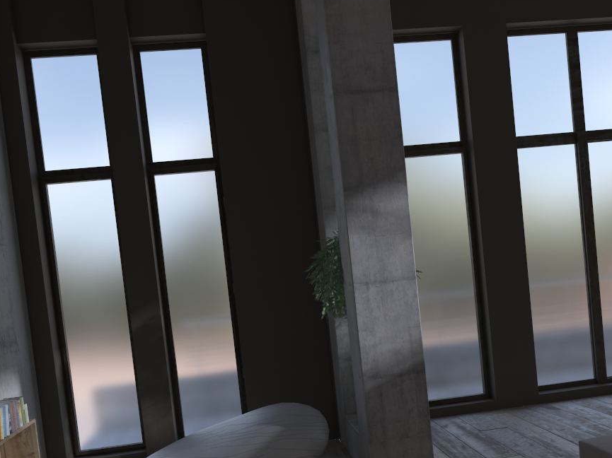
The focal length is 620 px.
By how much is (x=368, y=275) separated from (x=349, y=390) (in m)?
1.58

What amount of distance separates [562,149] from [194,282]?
447 cm

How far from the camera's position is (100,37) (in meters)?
6.35

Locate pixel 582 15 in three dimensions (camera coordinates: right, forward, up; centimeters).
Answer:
(310, 728, 238)

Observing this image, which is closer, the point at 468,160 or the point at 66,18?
the point at 66,18

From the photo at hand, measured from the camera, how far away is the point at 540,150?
24.0 feet

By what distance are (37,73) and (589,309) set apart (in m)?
6.56

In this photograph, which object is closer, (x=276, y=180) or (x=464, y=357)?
(x=276, y=180)

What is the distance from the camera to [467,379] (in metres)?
6.97

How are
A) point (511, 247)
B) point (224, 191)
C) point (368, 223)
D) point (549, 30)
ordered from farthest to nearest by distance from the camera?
point (549, 30) > point (511, 247) > point (224, 191) > point (368, 223)

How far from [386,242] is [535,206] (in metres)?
3.24

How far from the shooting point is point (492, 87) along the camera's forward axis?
23.3 feet

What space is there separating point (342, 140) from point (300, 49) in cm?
197

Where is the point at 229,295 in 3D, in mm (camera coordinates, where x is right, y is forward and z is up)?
(-804, 6503, -703)

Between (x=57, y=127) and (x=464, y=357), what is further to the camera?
(x=464, y=357)

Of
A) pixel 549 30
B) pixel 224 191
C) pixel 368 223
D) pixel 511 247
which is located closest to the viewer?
pixel 368 223

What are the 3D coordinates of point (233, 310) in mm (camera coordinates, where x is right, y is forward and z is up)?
(-768, 6492, -860)

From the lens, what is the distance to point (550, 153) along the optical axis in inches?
288

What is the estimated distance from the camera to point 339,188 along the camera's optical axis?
16.0 feet

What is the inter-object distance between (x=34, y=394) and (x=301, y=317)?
268 centimetres

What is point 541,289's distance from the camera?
7163mm

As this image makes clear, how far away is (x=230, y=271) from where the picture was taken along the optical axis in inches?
258

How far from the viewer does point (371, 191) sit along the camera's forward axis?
15.7ft
